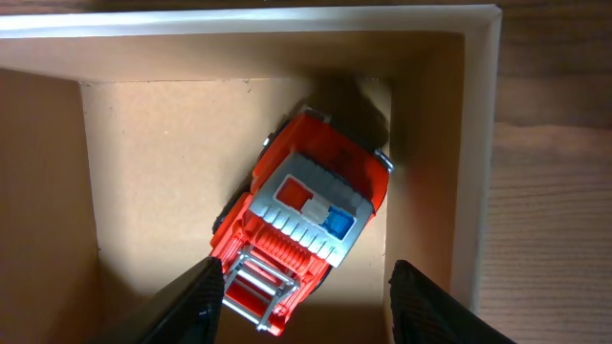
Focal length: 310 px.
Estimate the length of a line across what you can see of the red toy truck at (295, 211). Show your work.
Real span ≈ 8.7 cm
Opposite edges: (228, 306), (350, 135)
Span in pixels = √((350 − 228)² + (306 − 135)²) = 210 px
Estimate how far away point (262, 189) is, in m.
0.112
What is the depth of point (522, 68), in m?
0.166
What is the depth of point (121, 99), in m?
0.181
